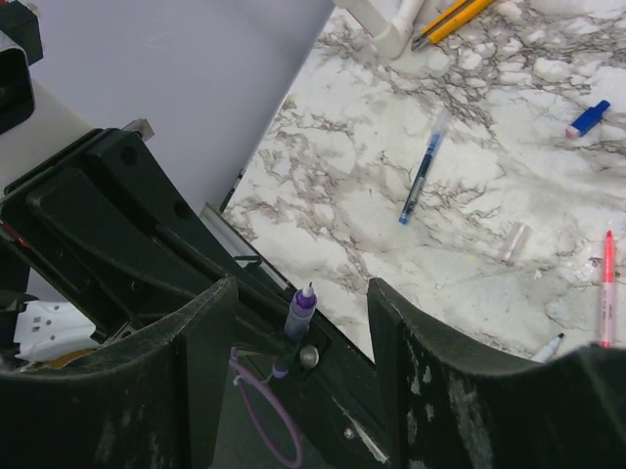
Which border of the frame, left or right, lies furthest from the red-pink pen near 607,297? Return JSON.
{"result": "left"}

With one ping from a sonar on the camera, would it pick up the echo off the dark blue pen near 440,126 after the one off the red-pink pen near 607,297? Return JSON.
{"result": "yes"}

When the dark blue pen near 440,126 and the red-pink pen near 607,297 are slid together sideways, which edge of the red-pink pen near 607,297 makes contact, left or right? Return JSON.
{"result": "left"}

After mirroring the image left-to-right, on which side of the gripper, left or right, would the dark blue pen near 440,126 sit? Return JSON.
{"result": "left"}

